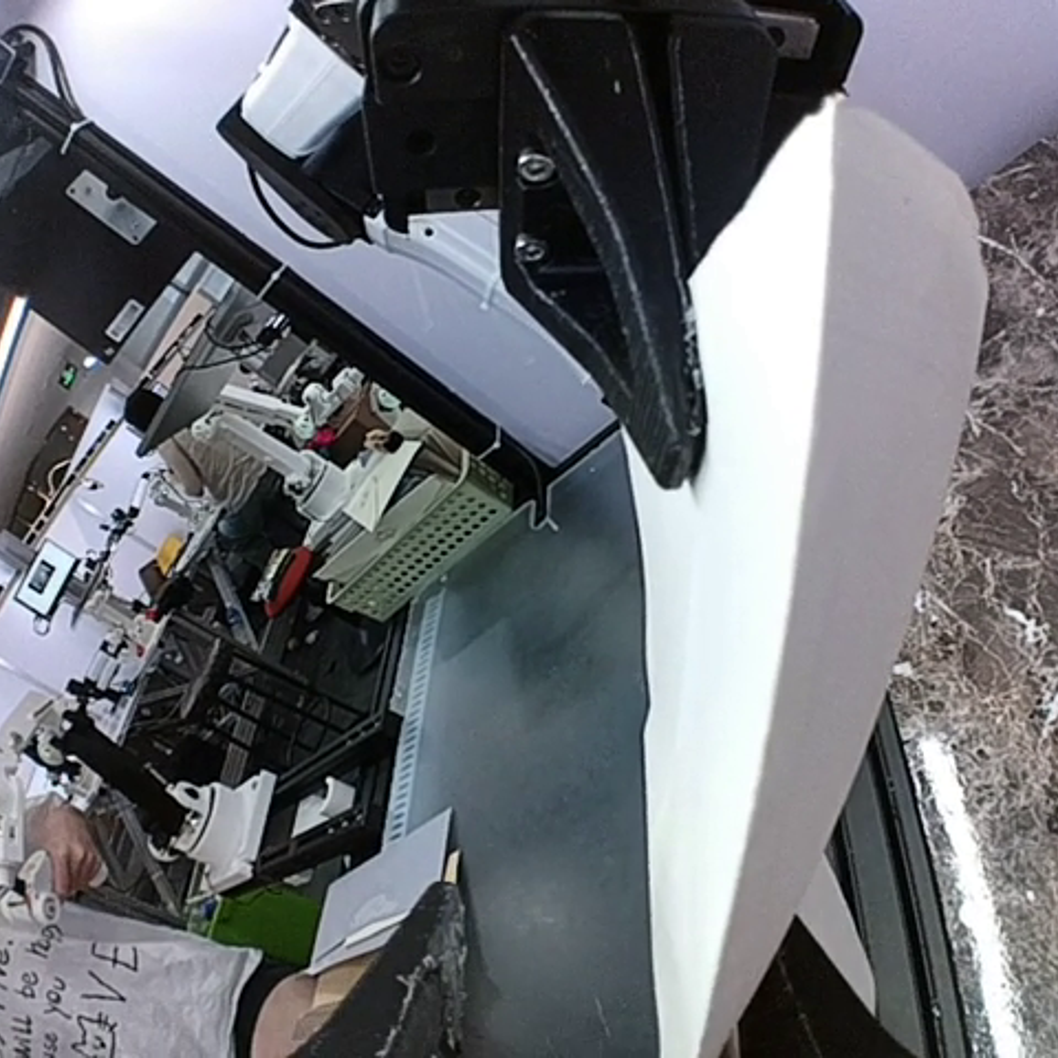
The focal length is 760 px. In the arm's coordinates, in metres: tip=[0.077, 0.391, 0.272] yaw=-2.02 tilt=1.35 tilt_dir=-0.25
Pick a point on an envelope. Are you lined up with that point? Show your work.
Envelope: pixel (816, 439)
Where the gripper would land if it went straight down: (1045, 1012)
Error right in the image ~ 0.059 m (as if seen from straight overhead; perspective puts the point's pixel left of the landing spot)
Error up in the image ~ 0.014 m
Image right, in the arm's axes = (cos(yaw), sin(yaw)) = (cos(-2.02), sin(-2.02)) = (-0.434, -0.901)
Image up, in the arm's axes = (-sin(yaw), cos(yaw)) = (0.901, -0.434)
Move = error right * image right + error up * image up = 0.059 * (-0.434, -0.901) + 0.014 * (0.901, -0.434) = (-0.013, -0.059) m
Goal = tip + move = (0.077, 0.391) + (-0.013, -0.059) = (0.064, 0.332) m
Distance to move = sqrt((-0.013)**2 + (-0.059)**2) = 0.060 m
Lined up (within 0.02 m)? 0.060 >= 0.02, so no
